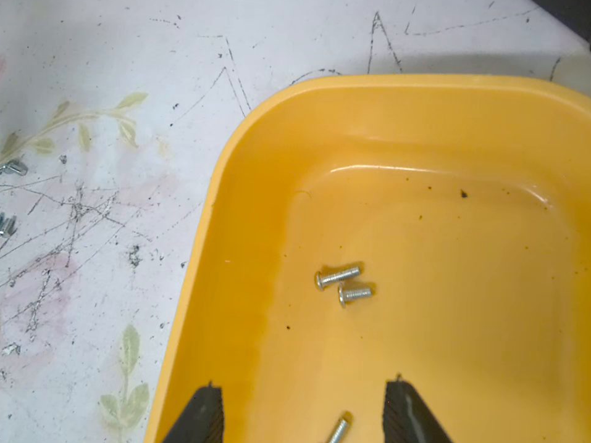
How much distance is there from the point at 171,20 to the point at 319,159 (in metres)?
0.183

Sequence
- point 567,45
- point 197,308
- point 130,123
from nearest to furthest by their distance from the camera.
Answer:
point 197,308
point 567,45
point 130,123

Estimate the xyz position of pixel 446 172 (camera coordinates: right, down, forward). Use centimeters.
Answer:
(7.6, -2.4, 20.8)

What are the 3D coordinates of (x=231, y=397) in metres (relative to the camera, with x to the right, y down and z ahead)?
(-0.031, 0.077, 0.210)

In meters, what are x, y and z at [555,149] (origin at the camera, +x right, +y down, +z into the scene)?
(0.102, -0.027, 0.161)

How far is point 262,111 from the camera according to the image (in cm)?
18.1

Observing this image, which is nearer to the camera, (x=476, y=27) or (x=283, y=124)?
(x=283, y=124)

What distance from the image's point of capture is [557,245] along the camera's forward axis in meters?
0.185

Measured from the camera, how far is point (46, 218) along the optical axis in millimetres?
314

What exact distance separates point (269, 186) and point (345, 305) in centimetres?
6.7

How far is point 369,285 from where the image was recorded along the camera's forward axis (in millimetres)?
213

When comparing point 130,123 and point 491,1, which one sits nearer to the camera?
point 491,1

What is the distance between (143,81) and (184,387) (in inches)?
8.69

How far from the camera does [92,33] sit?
1.135ft

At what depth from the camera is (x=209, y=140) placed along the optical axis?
0.274 meters

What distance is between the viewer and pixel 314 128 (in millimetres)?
198

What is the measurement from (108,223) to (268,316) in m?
0.140

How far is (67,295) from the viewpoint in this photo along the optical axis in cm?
29.0

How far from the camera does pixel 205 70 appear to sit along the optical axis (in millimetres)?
288

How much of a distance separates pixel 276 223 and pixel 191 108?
0.114m

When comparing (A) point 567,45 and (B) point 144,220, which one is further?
(B) point 144,220

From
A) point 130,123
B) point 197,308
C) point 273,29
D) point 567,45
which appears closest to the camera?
point 197,308

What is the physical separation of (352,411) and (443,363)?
0.047 m
